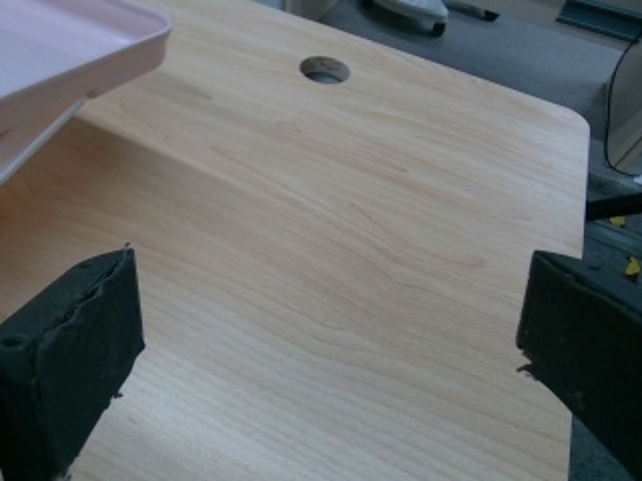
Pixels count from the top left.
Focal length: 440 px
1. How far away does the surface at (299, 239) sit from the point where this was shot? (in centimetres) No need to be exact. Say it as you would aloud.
twenty-nine centimetres
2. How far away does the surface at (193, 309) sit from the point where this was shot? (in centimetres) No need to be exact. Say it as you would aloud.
twenty-five centimetres
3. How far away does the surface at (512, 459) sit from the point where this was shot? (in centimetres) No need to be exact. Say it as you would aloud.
twenty-three centimetres
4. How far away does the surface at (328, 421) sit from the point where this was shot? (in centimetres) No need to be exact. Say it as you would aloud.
twenty-two centimetres
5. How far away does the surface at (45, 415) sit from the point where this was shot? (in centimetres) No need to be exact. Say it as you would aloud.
six centimetres
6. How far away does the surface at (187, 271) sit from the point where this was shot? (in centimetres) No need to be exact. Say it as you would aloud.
twenty-six centimetres
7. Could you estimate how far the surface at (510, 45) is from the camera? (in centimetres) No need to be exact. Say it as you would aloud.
one hundred seventy-seven centimetres
